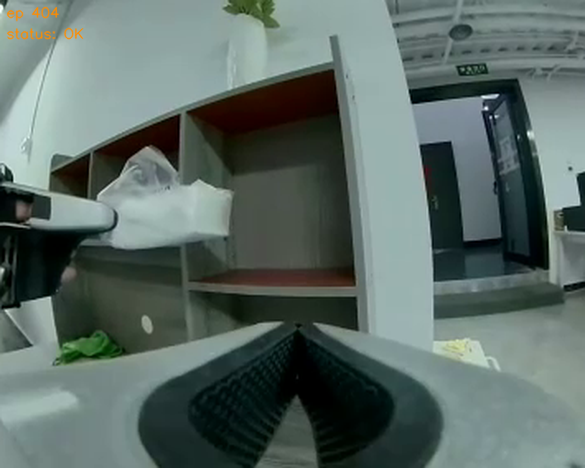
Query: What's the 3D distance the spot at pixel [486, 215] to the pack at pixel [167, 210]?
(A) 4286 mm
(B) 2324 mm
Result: A
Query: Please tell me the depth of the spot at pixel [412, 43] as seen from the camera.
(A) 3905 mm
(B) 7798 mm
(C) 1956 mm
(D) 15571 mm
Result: C
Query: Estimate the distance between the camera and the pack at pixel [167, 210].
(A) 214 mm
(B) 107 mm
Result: A
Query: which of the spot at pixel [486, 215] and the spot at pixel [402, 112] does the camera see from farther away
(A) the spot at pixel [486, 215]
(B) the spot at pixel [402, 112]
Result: A
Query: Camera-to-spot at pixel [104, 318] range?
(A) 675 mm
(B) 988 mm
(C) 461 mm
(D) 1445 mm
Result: A
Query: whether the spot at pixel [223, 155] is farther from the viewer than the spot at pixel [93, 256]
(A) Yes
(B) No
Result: B
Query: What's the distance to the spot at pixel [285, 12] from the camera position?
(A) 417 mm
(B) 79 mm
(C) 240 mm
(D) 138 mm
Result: A
